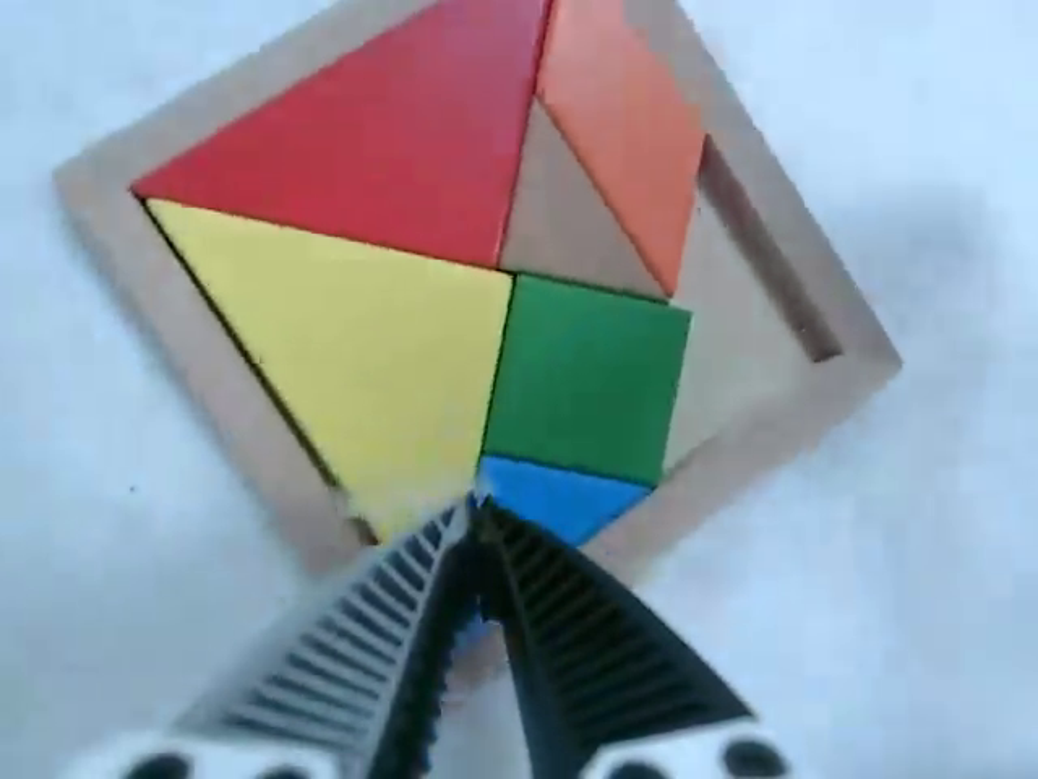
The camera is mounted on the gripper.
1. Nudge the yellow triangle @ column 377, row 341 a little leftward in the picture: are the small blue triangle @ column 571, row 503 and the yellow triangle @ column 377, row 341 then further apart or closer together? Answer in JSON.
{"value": "further apart"}
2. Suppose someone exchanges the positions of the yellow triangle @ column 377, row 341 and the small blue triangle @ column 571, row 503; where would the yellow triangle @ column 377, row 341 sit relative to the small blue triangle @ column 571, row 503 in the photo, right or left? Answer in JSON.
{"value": "right"}
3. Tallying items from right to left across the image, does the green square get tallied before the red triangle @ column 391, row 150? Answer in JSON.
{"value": "yes"}
